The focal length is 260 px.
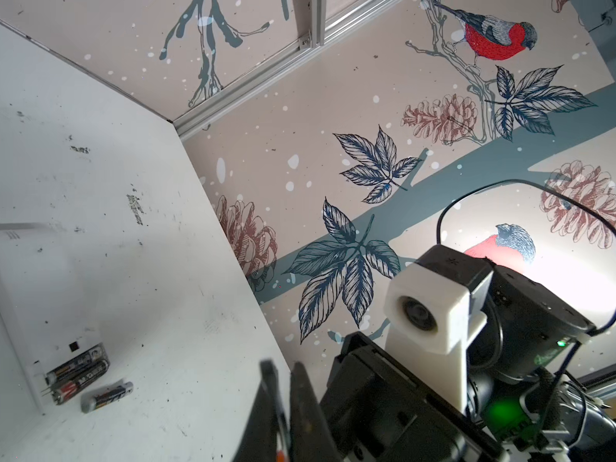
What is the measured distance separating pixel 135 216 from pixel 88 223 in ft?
0.265

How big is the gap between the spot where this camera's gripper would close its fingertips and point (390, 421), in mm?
108

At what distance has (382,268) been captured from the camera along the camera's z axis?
0.703 m

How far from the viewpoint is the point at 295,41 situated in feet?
2.118

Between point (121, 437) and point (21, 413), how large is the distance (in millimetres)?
81

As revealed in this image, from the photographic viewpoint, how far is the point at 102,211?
0.950 ft

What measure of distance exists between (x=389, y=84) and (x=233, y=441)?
75.1cm

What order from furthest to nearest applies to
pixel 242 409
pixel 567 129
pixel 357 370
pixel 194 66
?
pixel 567 129, pixel 194 66, pixel 242 409, pixel 357 370

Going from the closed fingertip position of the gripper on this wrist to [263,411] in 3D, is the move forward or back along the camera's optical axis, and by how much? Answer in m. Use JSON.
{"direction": "back", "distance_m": 0.024}

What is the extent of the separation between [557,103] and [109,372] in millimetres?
950

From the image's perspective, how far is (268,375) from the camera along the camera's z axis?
0.089 metres

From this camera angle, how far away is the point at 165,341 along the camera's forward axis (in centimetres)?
30.2

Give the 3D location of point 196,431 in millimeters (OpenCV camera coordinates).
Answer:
(-129, 214, 290)

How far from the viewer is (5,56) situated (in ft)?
0.808

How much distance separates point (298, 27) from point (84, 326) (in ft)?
2.243

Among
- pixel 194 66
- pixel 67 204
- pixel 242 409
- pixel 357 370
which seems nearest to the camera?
pixel 357 370

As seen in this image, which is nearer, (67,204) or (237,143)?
(67,204)

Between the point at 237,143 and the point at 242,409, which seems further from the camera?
the point at 237,143

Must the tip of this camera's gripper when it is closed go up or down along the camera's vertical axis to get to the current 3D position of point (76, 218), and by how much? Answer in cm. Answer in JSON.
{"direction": "up", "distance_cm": 6.2}

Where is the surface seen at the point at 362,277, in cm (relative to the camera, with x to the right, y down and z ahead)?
(13.8, 11.4, 70.8)

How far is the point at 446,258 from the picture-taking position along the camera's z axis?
148mm

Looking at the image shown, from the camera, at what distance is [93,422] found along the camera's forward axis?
0.194 m

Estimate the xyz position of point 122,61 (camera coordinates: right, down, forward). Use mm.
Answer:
(-337, -287, 432)

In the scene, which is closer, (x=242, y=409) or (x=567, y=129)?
(x=242, y=409)

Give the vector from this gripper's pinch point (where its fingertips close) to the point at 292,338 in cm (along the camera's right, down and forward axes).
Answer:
(-3.7, 23.0, 63.8)

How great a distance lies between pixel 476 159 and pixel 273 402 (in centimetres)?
75.4

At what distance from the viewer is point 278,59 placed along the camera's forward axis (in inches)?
25.75
